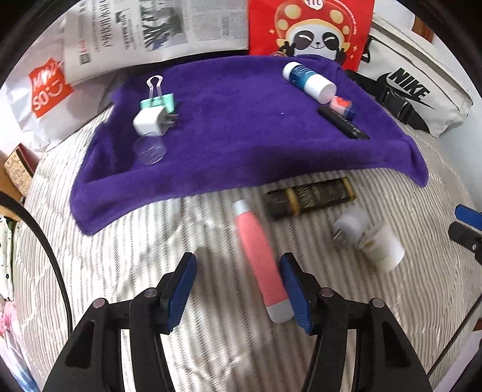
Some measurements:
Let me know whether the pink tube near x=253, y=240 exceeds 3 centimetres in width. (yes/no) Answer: no
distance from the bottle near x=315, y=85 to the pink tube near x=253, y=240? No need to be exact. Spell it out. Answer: twenty centimetres
